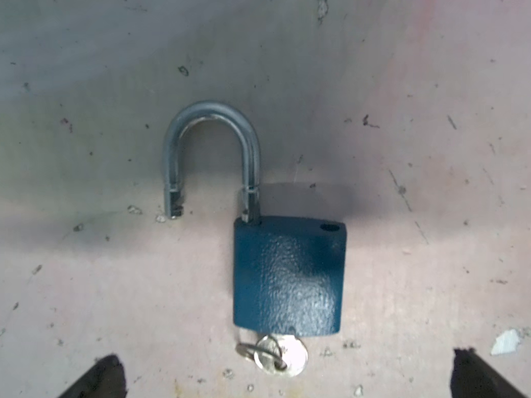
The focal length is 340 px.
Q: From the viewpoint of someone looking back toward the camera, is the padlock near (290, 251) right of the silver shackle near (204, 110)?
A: No.
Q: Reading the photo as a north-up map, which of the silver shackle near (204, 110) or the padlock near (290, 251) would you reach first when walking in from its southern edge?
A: The padlock.
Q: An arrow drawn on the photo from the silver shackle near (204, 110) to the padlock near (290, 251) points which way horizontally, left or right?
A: Right.
